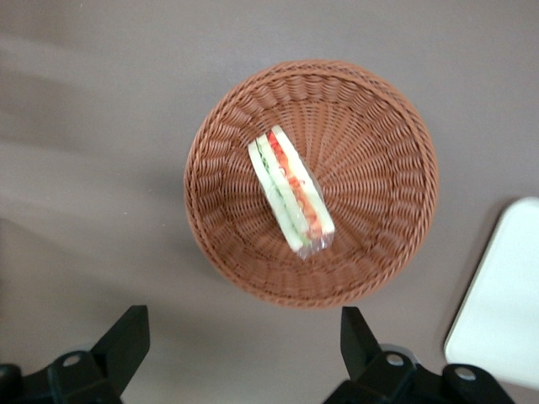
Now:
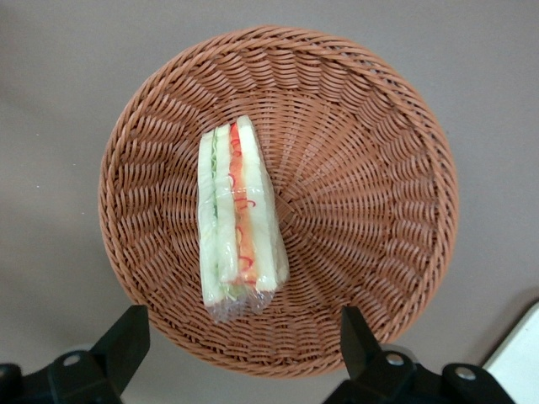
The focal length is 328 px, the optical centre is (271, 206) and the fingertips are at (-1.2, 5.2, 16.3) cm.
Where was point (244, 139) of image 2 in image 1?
[282, 141]
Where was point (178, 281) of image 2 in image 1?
[249, 256]
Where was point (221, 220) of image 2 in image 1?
[286, 197]
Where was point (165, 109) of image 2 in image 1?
[220, 134]
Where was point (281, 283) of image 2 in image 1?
[334, 229]
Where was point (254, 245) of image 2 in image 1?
[314, 206]
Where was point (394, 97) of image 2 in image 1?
[376, 91]
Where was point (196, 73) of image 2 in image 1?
[239, 104]
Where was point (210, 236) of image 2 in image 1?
[281, 208]
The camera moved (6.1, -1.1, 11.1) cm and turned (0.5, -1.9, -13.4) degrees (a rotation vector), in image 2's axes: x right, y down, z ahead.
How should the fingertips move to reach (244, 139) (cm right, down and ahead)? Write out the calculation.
Match in image 1: (282, 141)
Lens distortion: small
Corrected for the turn = (282, 141) rotated by (-0.5, 1.9, 13.4) degrees = (307, 149)
Shift in x = 307 - 244 = 63 px
Pixels from centre = 307 - 271 = 36 px
Depth = (focal length * move right - pixels from centre * move ahead) / shift = (328 * 6.1 - 36 * 11.1) / 63 = (2000.8 - 399.6) / 63 = 1601.2 / 63 = 25.4 cm
Right of the camera = (x - centre x) * depth / focal length = (244 - 271) * 25.4 / 328 = -2.1 cm
Down from the camera = (y - centre y) * depth / focal length = (139 - 206) * 25.4 / 328 = -5.2 cm
From the fingertips = (right, down, depth) - fingertips = (-2.1, -5.2, 25.4) - (-1.2, 5.2, 16.3) = (-0.9, -10.4, 9.1) cm
Would the fingertips close on that exact spot? no
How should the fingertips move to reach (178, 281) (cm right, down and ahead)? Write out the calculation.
Match in image 1: (249, 256)
Lens distortion: small
Corrected for the turn = (249, 256) rotated by (-0.5, 1.9, 13.4) degrees = (248, 254)
Shift in x = 248 - 178 = 70 px
Pixels from centre = 248 - 271 = -23 px
Depth = (focal length * move right - pixels from centre * move ahead) / shift = (328 * 6.1 - (-23) * 11.1) / 70 = (2000.8 - (-255.3)) / 70 = 2256.1 / 70 = 32.2 cm
Right of the camera = (x - centre x) * depth / focal length = (178 - 271) * 32.2 / 328 = -9.1 cm
Down from the camera = (y - centre y) * depth / focal length = (281 - 206) * 32.2 / 328 = 7.4 cm
From the fingertips = (right, down, depth) - fingertips = (-9.1, 7.4, 32.2) - (-1.2, 5.2, 16.3) = (-7.9, 2.2, 15.9) cm
Would the fingertips close on that exact spot? no
